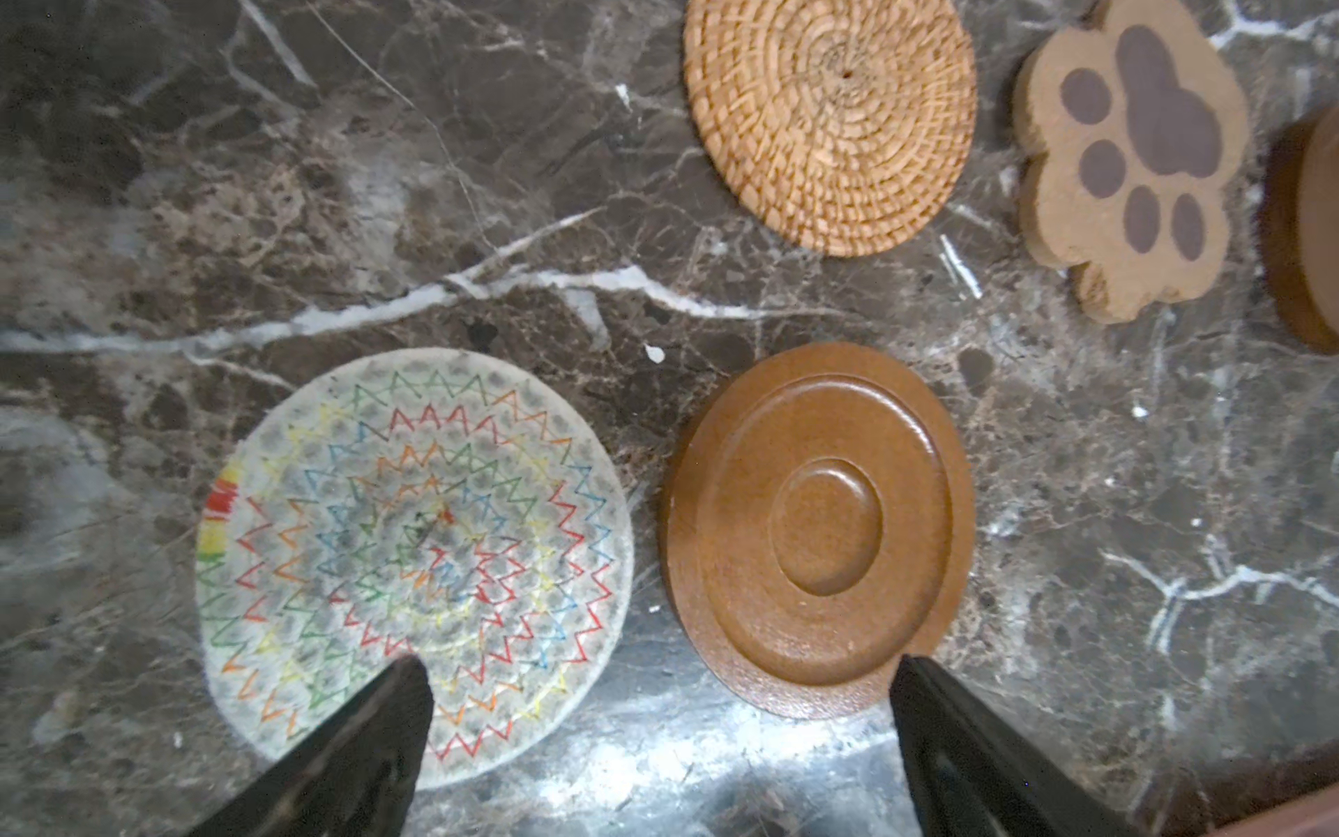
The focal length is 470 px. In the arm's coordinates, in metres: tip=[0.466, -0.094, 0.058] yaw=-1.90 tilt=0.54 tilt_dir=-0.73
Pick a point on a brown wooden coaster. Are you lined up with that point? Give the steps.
Brown wooden coaster: pixel (819, 529)
Where the gripper would land: (627, 614)
Gap right in the picture ~ 0.063 m
Gap up in the picture ~ 0.020 m
Picture right, in the arm's axes = (cos(yaw), sin(yaw)) = (cos(-1.90), sin(-1.90)) = (-0.323, -0.946)
Picture up, in the arm's axes = (-sin(yaw), cos(yaw)) = (0.946, -0.323)
Move = gap right * picture right + gap up * picture up = 0.063 * (-0.323, -0.946) + 0.020 * (0.946, -0.323) = (-0.001, -0.066) m
Target = tip + move = (0.466, -0.094) + (-0.001, -0.066) = (0.465, -0.160) m
Length of the move = sqrt((-0.001)**2 + (-0.066)**2) = 0.066 m
Lined up (within 0.02 m)? 0.066 >= 0.02, so no
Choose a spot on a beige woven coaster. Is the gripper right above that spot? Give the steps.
Beige woven coaster: pixel (835, 133)
Where the gripper would land: (627, 614)
Gap right in the picture ~ 0.068 m
Gap up in the picture ~ 0.138 m
Picture right, in the arm's axes = (cos(yaw), sin(yaw)) = (cos(-1.90), sin(-1.90)) = (-0.323, -0.946)
Picture up, in the arm's axes = (-sin(yaw), cos(yaw)) = (0.946, -0.323)
Move = gap right * picture right + gap up * picture up = 0.068 * (-0.323, -0.946) + 0.138 * (0.946, -0.323) = (0.109, -0.109) m
Target = tip + move = (0.466, -0.094) + (0.109, -0.109) = (0.575, -0.203) m
Length of the move = sqrt(0.109**2 + (-0.109)**2) = 0.154 m
Lined up (within 0.02 m)? 0.154 >= 0.02, so no
